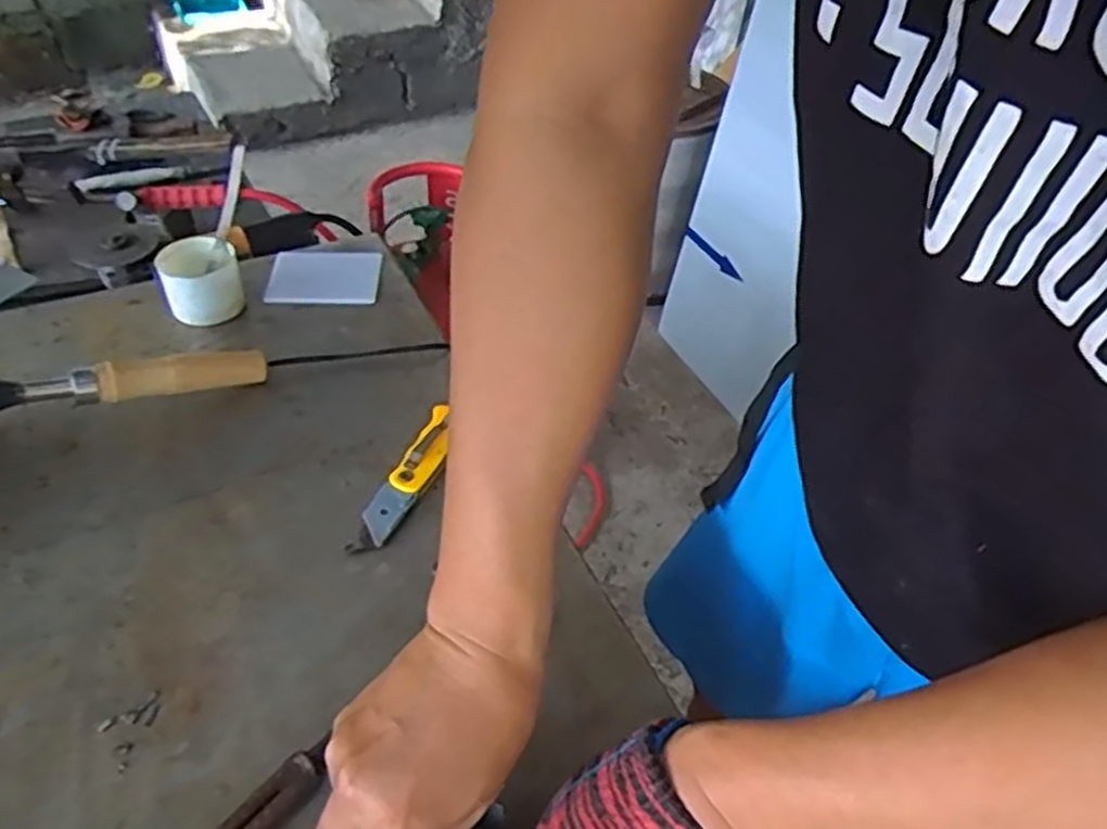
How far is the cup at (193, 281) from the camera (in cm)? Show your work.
Edges: (188, 237), (213, 326)
Actual span across the line of sight ~ 8.2 cm
Span in the image = sqrt((213 - 188)**2 + (326 - 237)**2) = 92 px
Focal length ~ 820 px
Distance = focal length * actual span / span in the image = 820 * 8.2 / 92 = 73.1 cm
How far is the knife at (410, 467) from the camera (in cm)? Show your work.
Edges: (449, 409), (366, 532)
Actual span across the line of sight ~ 10.9 cm
Span in the image = sqrt((449 - 366)**2 + (532 - 409)**2) = 148 px
Distance = focal length * actual span / span in the image = 820 * 10.9 / 148 = 60.4 cm
